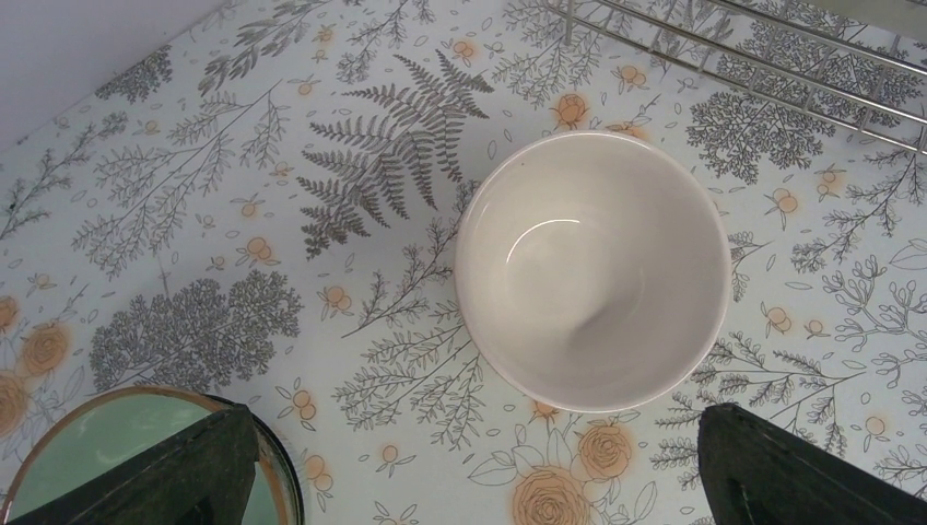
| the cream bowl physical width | 0.113 m |
